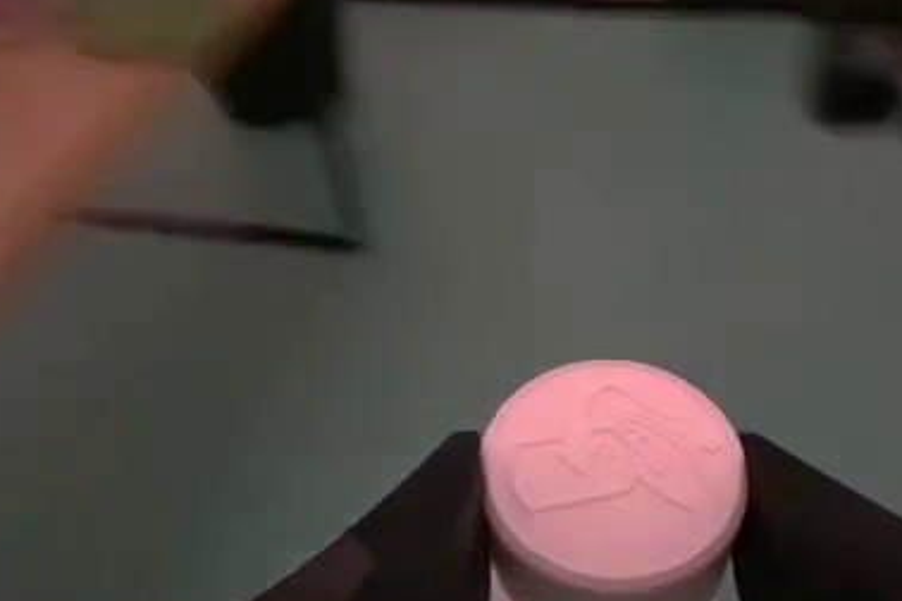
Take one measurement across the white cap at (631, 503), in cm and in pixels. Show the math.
Physical size ≈ 2.9 cm
Endpoints: (488, 514), (745, 496)
Apparent size = √((745 − 488)² + (514 − 496)²) = 258 px
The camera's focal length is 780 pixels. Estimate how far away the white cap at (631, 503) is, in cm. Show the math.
Distance = focal length × physical size / apparent size = 780 × 2.9 / 258 = 8.8 cm
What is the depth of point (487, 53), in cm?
49.3
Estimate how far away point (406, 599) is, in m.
0.063
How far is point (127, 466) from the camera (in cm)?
31.3
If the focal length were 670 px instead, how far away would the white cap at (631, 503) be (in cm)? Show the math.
Distance = focal length × physical size / apparent size = 670 × 2.9 / 258 = 7.5 cm
